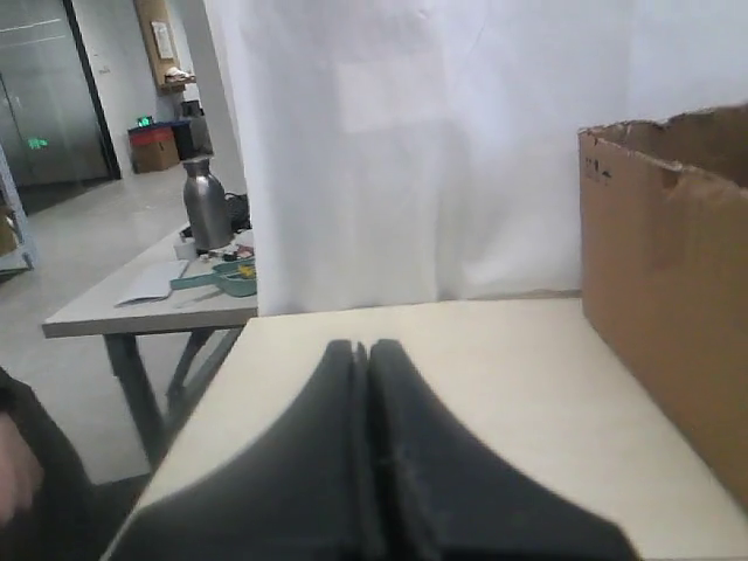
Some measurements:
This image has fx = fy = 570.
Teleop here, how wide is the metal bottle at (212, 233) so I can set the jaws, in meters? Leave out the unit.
0.07

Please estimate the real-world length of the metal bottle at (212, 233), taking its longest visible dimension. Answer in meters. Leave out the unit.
0.16

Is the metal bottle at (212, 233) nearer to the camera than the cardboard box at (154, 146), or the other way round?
metal bottle

